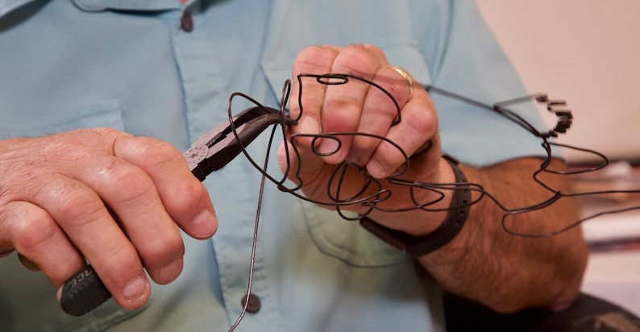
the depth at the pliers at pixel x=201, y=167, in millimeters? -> The pliers at pixel x=201, y=167 sits about 549 millimeters away.
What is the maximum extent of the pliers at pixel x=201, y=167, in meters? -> Estimated 0.180 meters.
